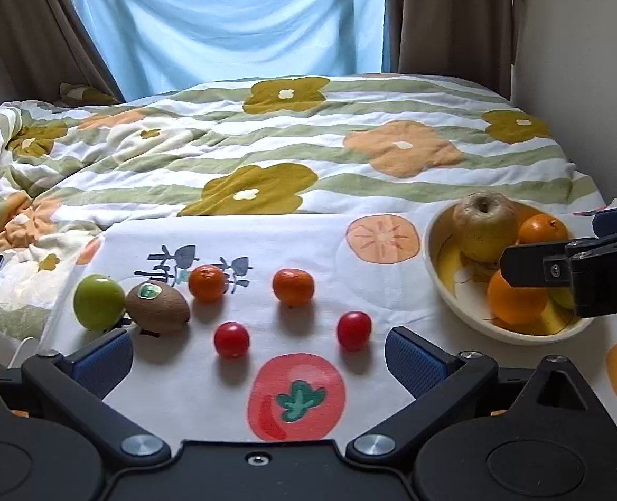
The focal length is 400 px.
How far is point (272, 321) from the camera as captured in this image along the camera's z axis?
35.6 centimetres

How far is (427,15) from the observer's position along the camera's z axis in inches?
48.91

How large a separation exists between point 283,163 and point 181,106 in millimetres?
533

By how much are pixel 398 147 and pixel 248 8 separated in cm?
94.9

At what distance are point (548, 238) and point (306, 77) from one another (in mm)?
1095

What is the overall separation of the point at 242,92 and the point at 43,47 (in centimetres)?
98.2

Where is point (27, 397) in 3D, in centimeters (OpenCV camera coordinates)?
(-6.9, 3.8, 7.6)

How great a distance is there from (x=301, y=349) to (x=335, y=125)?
81.4 centimetres

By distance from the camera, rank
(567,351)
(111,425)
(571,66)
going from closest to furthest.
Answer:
(111,425), (567,351), (571,66)

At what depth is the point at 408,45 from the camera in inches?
52.99

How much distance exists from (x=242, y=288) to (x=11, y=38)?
1.708 m

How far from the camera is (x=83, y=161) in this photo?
0.991 m

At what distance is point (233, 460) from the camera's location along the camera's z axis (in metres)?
0.059

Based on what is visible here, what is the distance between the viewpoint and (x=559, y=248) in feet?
0.497

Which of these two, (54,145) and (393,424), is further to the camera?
(54,145)

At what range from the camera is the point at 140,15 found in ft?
4.349

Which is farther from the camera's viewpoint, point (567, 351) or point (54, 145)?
point (54, 145)

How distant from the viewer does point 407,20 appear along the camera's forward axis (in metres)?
1.268

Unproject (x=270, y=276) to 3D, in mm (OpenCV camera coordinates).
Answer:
(-38, 27, 396)

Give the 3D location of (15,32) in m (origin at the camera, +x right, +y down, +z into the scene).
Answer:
(-1.219, -0.946, 1.146)

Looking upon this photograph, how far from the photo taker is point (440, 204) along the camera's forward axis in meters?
0.772

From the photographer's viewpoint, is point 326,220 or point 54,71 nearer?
point 326,220

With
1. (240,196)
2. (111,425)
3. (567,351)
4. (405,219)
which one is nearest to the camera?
(111,425)
